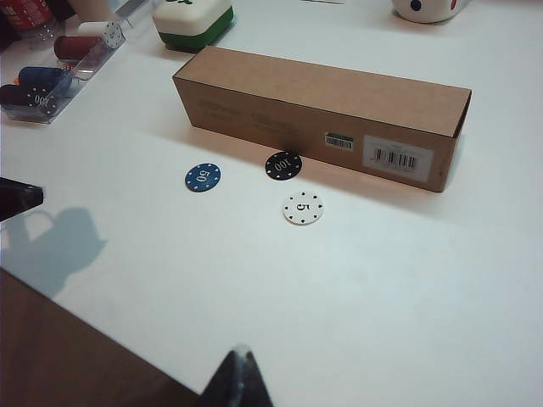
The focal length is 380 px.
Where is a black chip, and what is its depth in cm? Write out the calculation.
Pixel: (283, 165)
Edge pixels: (265, 166), (301, 166)
Apparent span = 301 − 265 = 36 px
Physical span ≈ 3.8 cm
Distance = focal length × physical span / apparent span = 380 × 3.8 / 36 = 40.1 cm
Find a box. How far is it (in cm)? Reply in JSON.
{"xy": [391, 127], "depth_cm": 32.5}
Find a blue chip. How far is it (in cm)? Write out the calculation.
Pixel: (204, 175)
Edge pixels: (186, 185), (219, 169)
Apparent span = √((219 − 186)² + (185 − 169)²) = 37 px
Physical span ≈ 3.9 cm
Distance = focal length × physical span / apparent span = 380 × 3.9 / 37 = 40.1 cm
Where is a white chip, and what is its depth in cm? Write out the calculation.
Pixel: (302, 208)
Edge pixels: (282, 208), (323, 208)
Apparent span = 323 − 282 = 41 px
Physical span ≈ 4.0 cm
Distance = focal length × physical span / apparent span = 380 × 4.0 / 41 = 37.1 cm
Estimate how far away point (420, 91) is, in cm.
34.1
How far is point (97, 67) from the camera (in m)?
0.584
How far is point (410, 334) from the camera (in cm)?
28.3
